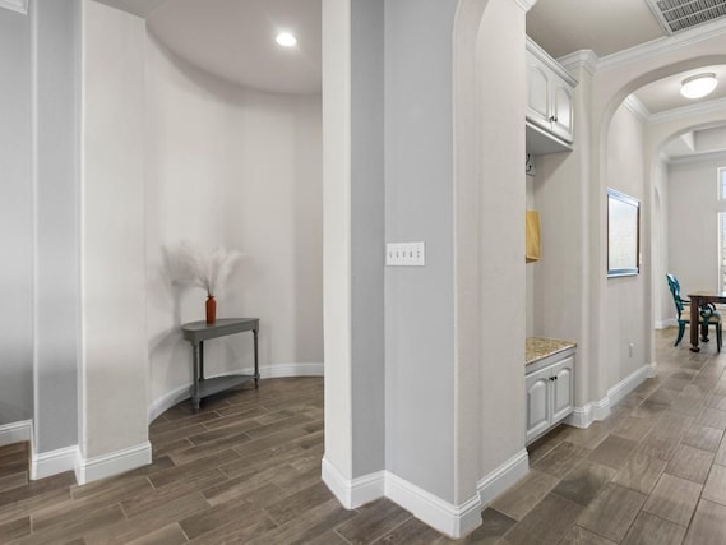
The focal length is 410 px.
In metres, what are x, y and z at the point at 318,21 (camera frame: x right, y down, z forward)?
(-0.32, -1.79, 2.93)

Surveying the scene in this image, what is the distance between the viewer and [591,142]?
3190 millimetres

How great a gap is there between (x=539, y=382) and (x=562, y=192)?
4.98ft

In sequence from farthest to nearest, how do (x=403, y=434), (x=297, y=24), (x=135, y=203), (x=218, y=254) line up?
(x=218, y=254)
(x=297, y=24)
(x=135, y=203)
(x=403, y=434)

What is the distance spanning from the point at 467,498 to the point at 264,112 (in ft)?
12.6

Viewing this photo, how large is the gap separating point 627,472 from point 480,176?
1896 millimetres

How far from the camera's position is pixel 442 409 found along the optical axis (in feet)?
6.10

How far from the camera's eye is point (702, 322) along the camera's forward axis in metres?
5.52

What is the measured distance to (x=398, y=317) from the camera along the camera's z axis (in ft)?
6.67

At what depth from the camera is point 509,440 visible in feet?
7.27

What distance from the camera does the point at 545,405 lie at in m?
2.68

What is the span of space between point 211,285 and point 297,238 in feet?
3.53

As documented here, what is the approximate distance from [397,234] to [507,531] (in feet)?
4.72

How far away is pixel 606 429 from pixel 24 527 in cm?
347

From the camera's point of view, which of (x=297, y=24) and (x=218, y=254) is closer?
(x=297, y=24)

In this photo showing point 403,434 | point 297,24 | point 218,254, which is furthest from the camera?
point 218,254

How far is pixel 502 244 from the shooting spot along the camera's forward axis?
2161mm

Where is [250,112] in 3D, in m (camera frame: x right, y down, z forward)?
(-1.12, -1.60, 4.14)

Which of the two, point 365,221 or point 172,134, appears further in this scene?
point 172,134

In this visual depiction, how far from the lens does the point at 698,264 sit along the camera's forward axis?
24.3ft

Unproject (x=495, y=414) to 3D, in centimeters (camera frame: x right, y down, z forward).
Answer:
(69, 73, 212)

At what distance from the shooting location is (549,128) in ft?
9.23

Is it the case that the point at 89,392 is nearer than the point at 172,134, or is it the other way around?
the point at 89,392
